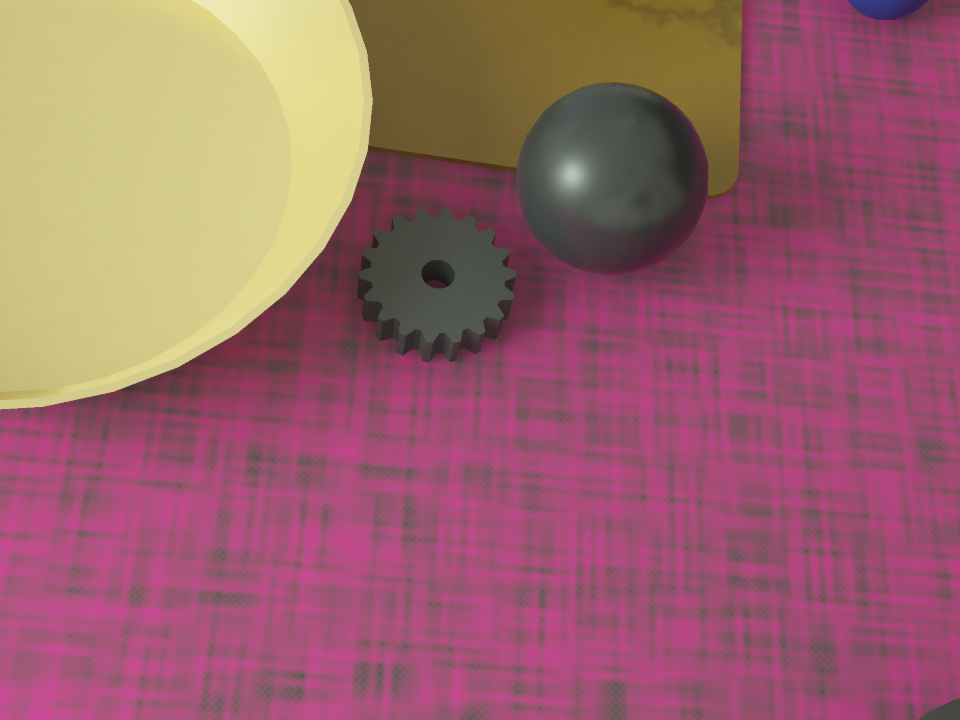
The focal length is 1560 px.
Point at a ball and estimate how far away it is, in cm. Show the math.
Position in the image: (612, 178)
Edge pixels: (612, 82), (612, 274)
Apparent size = 274 − 82 = 192 px
Real size ≈ 6.5 cm
Depth = focal length × real size ÷ apparent size = 1560 × 6.5 ÷ 192 = 52.8 cm
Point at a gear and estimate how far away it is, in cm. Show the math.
Position in the image: (426, 306)
Edge pixels: (358, 285), (513, 285)
Apparent size = 513 − 358 = 155 px
Real size ≈ 5.4 cm
Depth = focal length × real size ÷ apparent size = 1560 × 5.4 ÷ 155 = 54.3 cm
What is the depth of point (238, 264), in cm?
54.5
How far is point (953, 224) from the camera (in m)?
0.60
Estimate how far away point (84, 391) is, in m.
0.47
